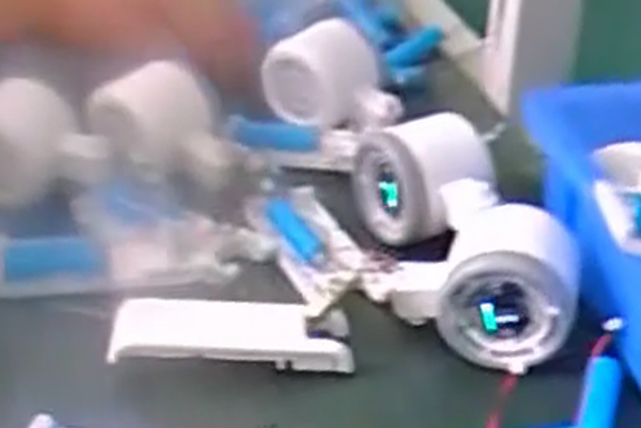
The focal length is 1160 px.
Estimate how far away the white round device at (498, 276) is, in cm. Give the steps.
Endpoints: (507, 203), (507, 370)
True size: about 7.5 cm
Apparent size = 370 - 203 = 167 px
Depth = focal length * true size / apparent size = 1160 * 7.5 / 167 = 52.1 cm
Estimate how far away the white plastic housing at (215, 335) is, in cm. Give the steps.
Endpoints: (109, 336), (350, 347)
True size: about 10.6 cm
Apparent size = sqrt((350 - 109)^2 + (347 - 336)^2) = 241 px
Depth = focal length * true size / apparent size = 1160 * 10.6 / 241 = 51.0 cm
